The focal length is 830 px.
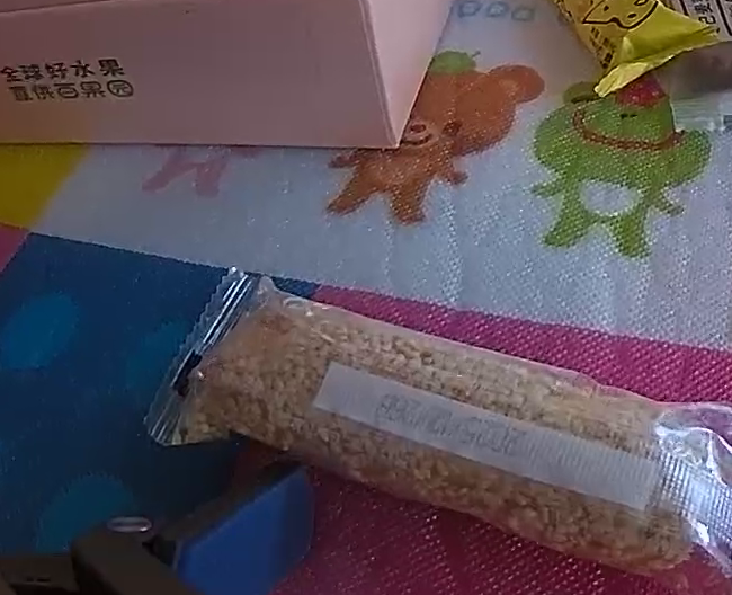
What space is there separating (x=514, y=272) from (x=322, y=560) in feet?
0.257

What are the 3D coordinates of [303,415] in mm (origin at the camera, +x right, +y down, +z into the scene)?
(-10, 18, 132)

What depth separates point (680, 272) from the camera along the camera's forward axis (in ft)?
0.587

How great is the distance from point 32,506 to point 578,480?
122mm

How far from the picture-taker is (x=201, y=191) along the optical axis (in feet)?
0.755

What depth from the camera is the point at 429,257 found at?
19.7cm

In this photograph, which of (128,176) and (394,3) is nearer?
(394,3)

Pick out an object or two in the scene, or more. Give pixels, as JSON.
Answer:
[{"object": "clear wrapper", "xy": [449, 426]}]

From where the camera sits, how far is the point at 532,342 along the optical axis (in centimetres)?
17.7

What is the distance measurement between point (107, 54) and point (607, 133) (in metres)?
0.139

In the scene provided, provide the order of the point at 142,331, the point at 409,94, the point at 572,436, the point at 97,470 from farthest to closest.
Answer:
the point at 409,94, the point at 142,331, the point at 97,470, the point at 572,436

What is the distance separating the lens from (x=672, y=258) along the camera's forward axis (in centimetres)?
18.2

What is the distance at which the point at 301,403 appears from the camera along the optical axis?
0.133 meters

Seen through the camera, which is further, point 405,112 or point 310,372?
point 405,112

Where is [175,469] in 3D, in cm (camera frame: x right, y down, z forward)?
(-4.2, 3.6, 17.4)

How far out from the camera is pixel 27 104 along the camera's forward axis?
0.244 m

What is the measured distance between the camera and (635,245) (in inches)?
7.37

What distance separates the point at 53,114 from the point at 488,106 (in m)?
0.133
